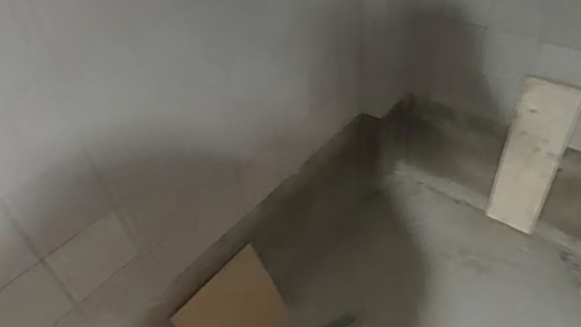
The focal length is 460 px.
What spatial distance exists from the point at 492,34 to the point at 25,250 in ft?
4.071

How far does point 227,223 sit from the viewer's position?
3.681ft

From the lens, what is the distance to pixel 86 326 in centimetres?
94.8

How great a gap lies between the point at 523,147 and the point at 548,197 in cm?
18.1

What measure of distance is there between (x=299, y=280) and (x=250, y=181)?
65.4 cm

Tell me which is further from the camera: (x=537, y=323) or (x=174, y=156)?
(x=537, y=323)

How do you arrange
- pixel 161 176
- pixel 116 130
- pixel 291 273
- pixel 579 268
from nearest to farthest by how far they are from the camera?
1. pixel 116 130
2. pixel 161 176
3. pixel 579 268
4. pixel 291 273

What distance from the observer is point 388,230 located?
1669 mm

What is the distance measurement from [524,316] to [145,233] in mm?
1118

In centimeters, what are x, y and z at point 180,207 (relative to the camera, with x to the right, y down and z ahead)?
(-22.4, 9.0, 95.1)

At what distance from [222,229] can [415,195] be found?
0.887 m

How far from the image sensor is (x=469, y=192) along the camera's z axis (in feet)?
5.283

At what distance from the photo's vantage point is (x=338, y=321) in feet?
4.626

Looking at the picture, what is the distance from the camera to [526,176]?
1.422m

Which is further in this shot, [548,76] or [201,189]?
[548,76]

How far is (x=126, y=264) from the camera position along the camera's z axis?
3.127 ft

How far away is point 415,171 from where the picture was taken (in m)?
1.701

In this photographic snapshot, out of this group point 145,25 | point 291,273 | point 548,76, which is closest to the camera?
point 145,25

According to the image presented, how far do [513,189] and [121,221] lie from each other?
47.09 inches

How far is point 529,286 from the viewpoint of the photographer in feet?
4.626

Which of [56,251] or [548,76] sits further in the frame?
[548,76]

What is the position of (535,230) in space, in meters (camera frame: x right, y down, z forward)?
(0.811, 0.220, 1.501)

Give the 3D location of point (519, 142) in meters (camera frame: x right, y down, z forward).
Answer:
(0.692, -0.064, 1.374)
